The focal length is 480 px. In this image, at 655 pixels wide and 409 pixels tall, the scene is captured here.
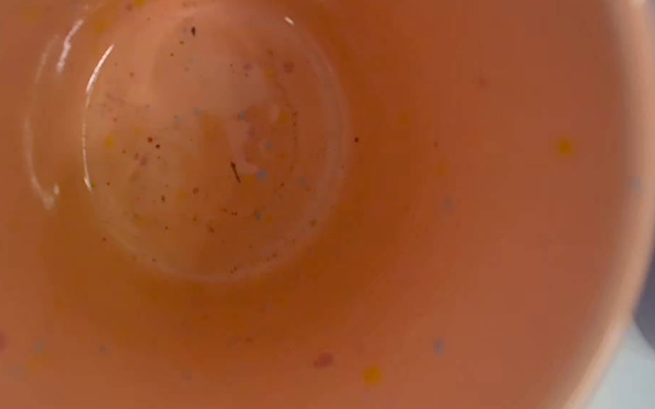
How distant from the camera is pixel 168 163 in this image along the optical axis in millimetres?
125

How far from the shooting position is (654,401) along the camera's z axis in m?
0.248

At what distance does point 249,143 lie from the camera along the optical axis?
0.427 ft

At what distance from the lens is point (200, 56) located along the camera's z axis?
12.4 centimetres

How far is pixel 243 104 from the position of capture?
0.421ft

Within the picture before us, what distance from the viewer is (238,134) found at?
12.9cm

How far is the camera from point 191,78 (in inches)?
4.90
